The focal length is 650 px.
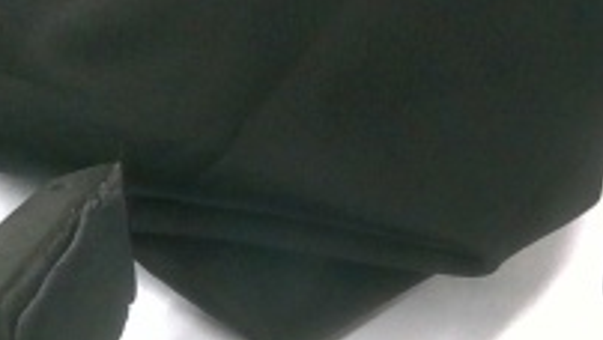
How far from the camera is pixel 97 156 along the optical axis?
4.49 inches

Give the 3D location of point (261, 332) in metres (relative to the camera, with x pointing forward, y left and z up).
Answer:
(0.125, 0.008, -0.031)

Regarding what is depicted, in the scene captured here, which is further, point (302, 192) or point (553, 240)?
point (553, 240)

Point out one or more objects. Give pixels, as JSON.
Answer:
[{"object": "garment", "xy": [347, 25]}]

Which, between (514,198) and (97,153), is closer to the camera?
(97,153)

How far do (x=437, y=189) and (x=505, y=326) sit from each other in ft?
0.112

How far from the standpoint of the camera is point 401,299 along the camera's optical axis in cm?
12.5

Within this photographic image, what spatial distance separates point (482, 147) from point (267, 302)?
0.057 metres

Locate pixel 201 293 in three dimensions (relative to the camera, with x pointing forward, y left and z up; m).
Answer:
(0.116, 0.018, -0.022)

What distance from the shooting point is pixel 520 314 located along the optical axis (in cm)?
13.9

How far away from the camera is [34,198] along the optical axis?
0.084 metres

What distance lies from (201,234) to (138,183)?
1.5 centimetres

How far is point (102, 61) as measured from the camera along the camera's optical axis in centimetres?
13.1

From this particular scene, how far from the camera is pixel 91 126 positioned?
11.9 centimetres

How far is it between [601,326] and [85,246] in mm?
111

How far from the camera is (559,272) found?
0.459ft

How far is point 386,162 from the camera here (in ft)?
0.414

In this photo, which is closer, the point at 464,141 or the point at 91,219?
the point at 91,219
